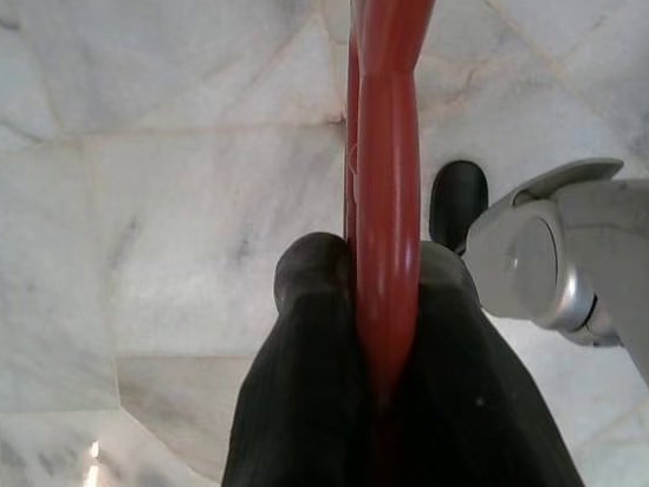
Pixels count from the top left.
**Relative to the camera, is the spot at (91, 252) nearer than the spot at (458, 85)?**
Nope

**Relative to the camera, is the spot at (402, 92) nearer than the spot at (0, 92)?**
Yep

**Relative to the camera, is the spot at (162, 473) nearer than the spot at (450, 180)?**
Nope

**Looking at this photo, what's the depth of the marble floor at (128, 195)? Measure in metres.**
Around 0.650 metres

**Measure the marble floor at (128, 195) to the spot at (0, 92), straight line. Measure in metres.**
Around 0.214 metres

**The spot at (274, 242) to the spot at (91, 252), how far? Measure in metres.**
Around 0.260 metres

